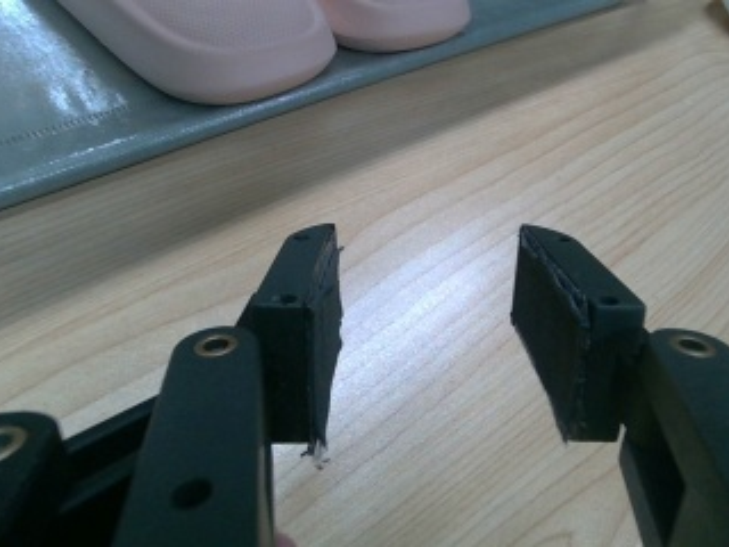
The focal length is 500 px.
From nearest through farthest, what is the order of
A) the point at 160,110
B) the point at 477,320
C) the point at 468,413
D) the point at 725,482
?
the point at 725,482, the point at 468,413, the point at 477,320, the point at 160,110

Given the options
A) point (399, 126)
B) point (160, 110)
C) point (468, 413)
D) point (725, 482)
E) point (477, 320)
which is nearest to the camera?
point (725, 482)

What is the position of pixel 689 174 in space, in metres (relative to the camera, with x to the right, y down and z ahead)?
(0.175, -0.053, 0.254)

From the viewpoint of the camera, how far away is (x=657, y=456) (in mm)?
68

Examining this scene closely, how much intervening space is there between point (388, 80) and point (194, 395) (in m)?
0.22

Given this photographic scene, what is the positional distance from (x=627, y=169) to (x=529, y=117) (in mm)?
58

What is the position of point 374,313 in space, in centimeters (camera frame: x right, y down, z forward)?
(0.4, 1.4, 17.9)

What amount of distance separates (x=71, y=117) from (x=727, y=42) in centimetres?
42.8

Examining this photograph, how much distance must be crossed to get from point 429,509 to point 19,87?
0.22 metres

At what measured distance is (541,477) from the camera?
156 millimetres

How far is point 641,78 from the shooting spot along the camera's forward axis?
299mm

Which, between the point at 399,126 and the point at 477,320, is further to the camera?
the point at 399,126

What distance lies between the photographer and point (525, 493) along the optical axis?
0.499 feet

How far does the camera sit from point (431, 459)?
15.4cm

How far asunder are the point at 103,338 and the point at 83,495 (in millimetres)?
109

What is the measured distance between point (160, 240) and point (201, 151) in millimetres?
46

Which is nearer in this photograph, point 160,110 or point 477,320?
point 477,320

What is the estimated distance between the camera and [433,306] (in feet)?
0.61

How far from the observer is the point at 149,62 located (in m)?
0.20

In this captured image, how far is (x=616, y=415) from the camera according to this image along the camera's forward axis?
0.08 m

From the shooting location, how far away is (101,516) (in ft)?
0.21

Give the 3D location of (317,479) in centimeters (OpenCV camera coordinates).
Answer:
(-1.3, 6.1, 14.6)
